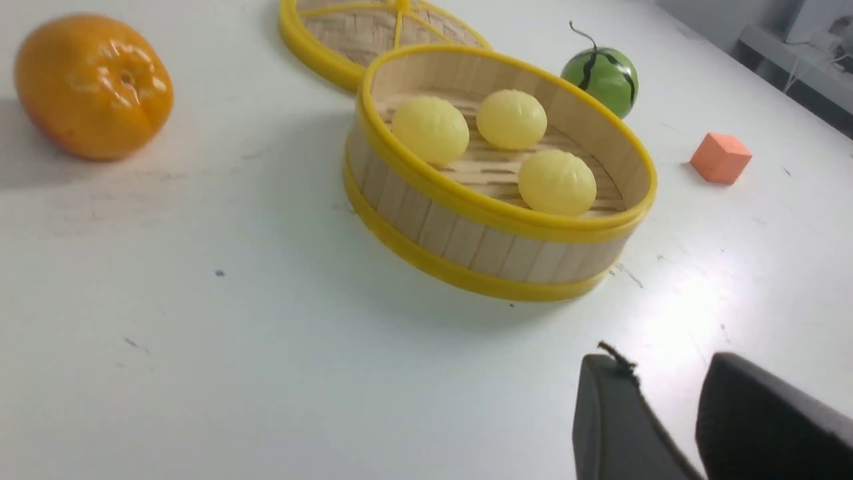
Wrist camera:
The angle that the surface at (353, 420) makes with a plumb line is 90°.
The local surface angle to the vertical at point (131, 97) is 41°.
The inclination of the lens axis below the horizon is 38°.
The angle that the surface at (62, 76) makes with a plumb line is 35°.
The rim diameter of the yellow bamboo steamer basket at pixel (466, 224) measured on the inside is 0.194 m.
